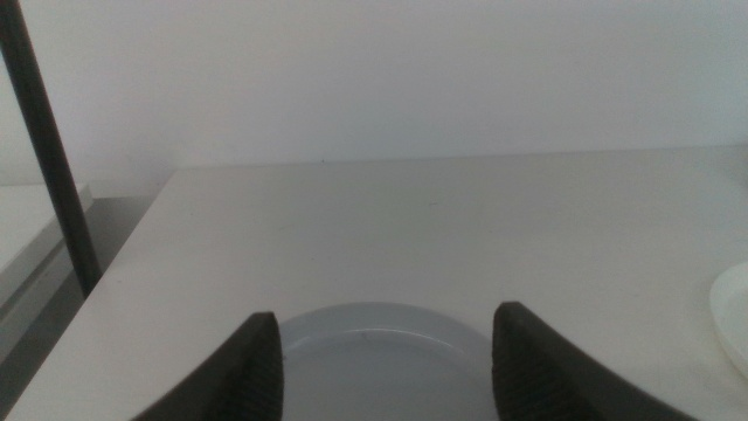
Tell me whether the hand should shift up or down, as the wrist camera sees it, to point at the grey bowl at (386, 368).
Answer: down
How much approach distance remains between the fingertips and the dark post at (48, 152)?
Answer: 286 mm
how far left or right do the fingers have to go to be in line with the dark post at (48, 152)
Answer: left: 246 mm
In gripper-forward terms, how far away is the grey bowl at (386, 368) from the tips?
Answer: 184 mm
